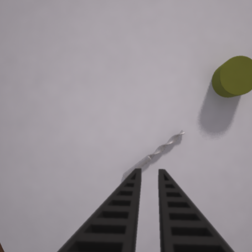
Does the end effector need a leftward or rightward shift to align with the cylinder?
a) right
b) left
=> a
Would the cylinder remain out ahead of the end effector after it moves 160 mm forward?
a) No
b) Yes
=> a
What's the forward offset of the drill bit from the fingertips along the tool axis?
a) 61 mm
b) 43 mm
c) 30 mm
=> a
